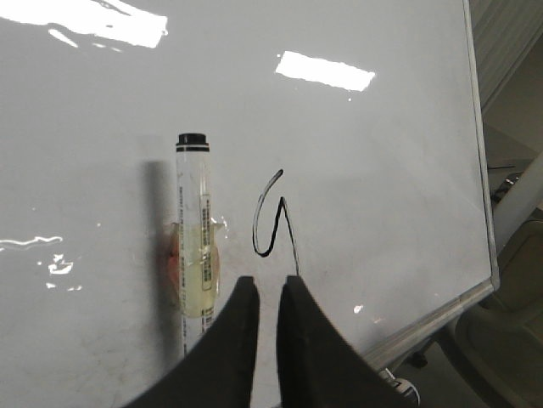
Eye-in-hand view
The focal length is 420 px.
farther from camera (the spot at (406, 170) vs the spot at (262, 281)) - The spot at (406, 170).
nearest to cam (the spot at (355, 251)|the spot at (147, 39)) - The spot at (147, 39).
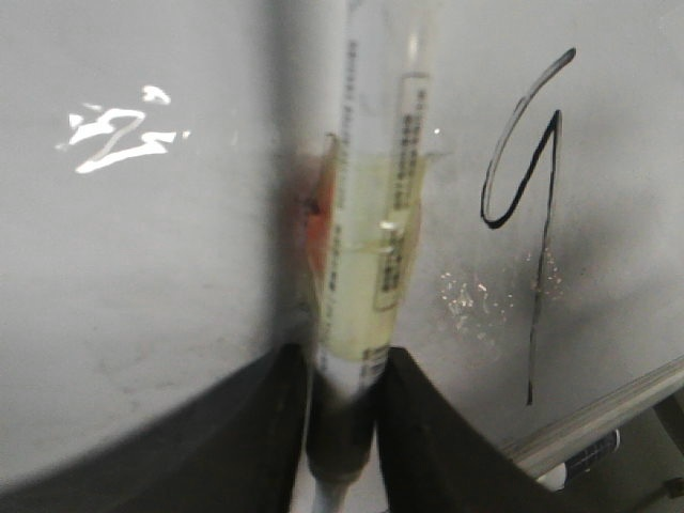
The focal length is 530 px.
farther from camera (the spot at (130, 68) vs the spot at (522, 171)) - The spot at (522, 171).
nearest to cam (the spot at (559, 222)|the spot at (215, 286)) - The spot at (215, 286).
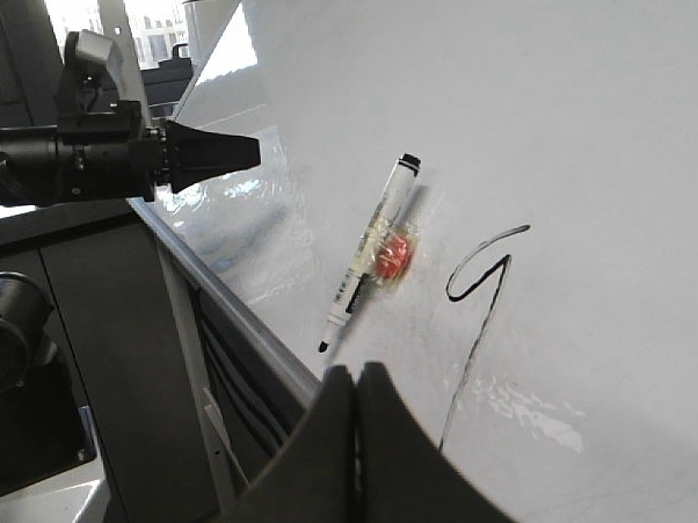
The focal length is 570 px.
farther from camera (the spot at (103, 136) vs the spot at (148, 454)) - The spot at (148, 454).
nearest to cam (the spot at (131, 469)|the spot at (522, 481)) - The spot at (522, 481).
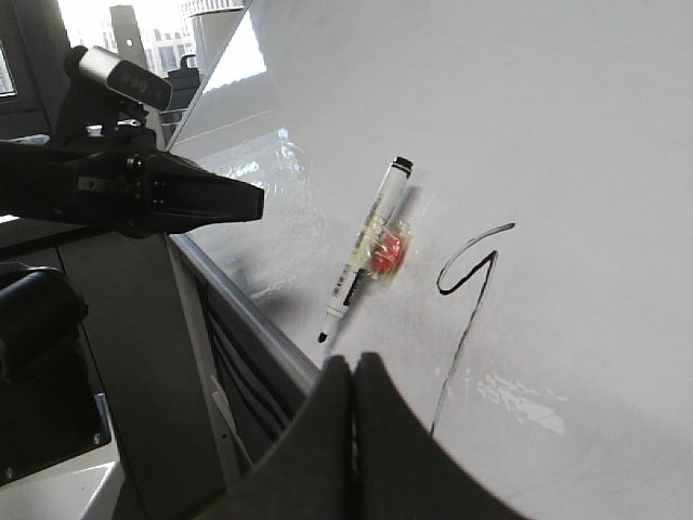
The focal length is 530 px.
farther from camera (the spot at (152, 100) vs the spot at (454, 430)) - The spot at (152, 100).
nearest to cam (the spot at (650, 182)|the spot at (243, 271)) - The spot at (650, 182).
